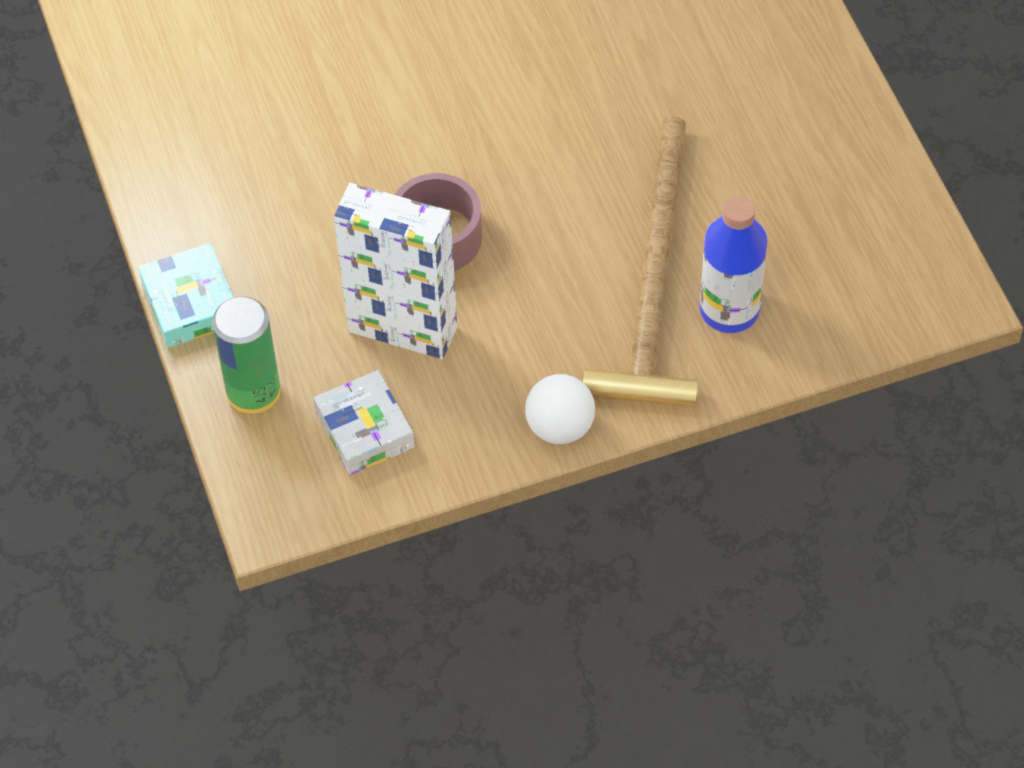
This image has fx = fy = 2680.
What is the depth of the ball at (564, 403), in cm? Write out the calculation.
Actual size: about 6.5 cm
Opposite edges: (535, 433), (584, 384)
Apparent size = sqrt((584 - 535)^2 + (433 - 384)^2) = 69 px
Depth = focal length * actual size / apparent size = 2680 * 6.5 / 69 = 252.5 cm
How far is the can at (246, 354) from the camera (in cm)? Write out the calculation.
Actual size: about 5.2 cm
Opposite edges: (219, 360), (273, 350)
Apparent size = sqrt((273 - 219)^2 + (360 - 350)^2) = 55 px
Depth = focal length * actual size / apparent size = 2680 * 5.2 / 55 = 253.4 cm
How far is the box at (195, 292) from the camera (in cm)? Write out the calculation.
Actual size: about 7.7 cm
Opposite edges: (152, 307), (226, 282)
Apparent size = sqrt((226 - 152)^2 + (307 - 282)^2) = 78 px
Depth = focal length * actual size / apparent size = 2680 * 7.7 / 78 = 264.6 cm
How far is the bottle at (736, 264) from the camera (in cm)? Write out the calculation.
Actual size: about 5.9 cm
Opposite edges: (703, 261), (764, 267)
Apparent size = sqrt((764 - 703)^2 + (267 - 261)^2) = 61 px
Depth = focal length * actual size / apparent size = 2680 * 5.9 / 61 = 259.2 cm
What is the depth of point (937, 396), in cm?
354.2
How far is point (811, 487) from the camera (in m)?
3.47
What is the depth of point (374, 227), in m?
2.47
